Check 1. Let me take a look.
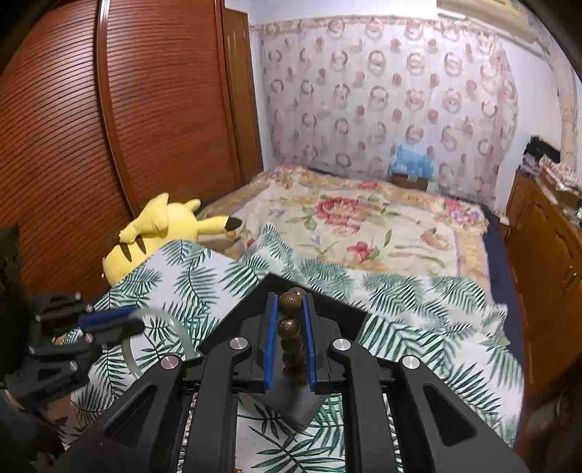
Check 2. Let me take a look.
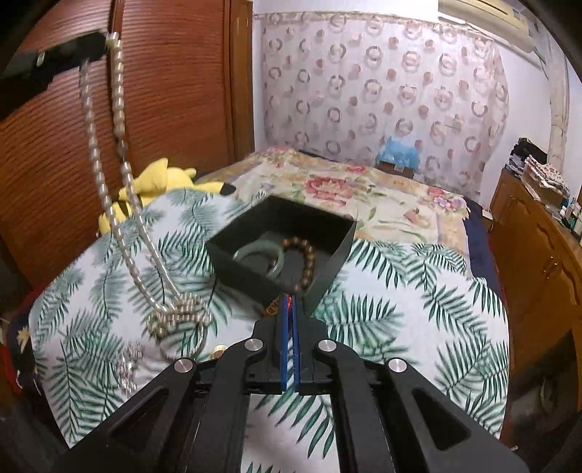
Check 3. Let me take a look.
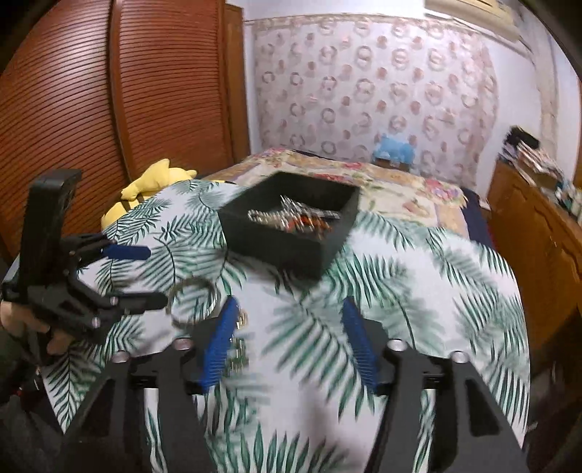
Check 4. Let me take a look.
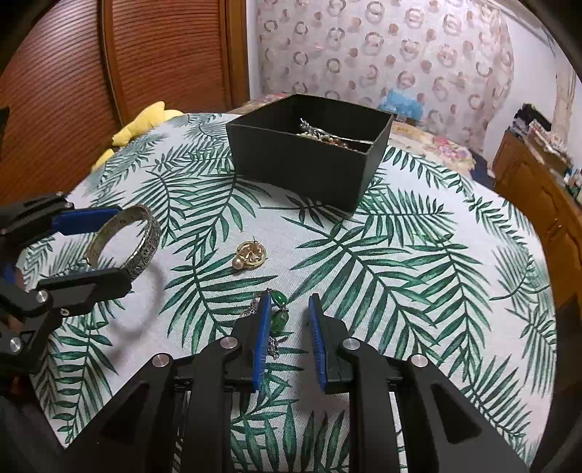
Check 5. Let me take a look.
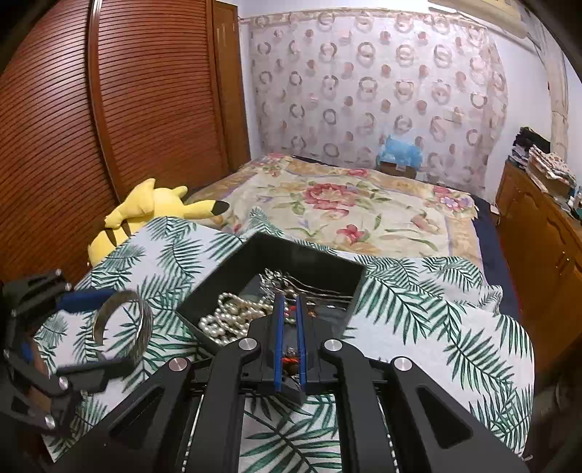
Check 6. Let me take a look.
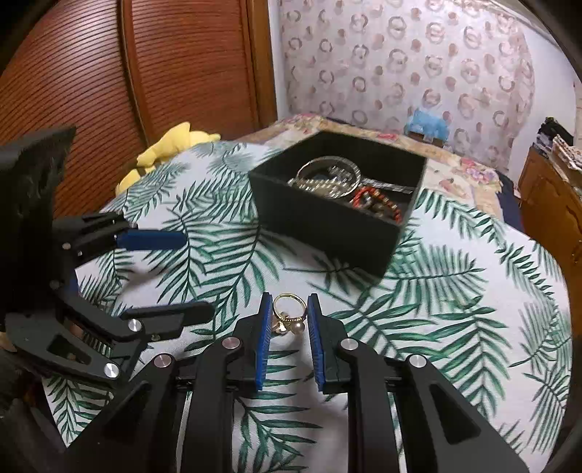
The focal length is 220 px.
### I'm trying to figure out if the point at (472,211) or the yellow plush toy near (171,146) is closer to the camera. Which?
the point at (472,211)

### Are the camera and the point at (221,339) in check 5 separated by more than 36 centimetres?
nope

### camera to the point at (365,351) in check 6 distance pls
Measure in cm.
7.4 centimetres

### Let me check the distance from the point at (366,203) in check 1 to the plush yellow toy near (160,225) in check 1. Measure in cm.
93.8 centimetres

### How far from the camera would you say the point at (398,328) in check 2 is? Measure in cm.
21.2 centimetres

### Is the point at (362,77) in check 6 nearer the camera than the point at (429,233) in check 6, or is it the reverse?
the point at (429,233) in check 6

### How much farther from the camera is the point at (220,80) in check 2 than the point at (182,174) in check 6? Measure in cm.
68.8 centimetres

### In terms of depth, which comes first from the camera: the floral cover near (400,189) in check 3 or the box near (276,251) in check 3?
the box

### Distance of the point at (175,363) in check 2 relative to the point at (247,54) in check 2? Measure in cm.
249.5 centimetres

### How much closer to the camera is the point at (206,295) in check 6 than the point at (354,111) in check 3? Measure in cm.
152.9 centimetres

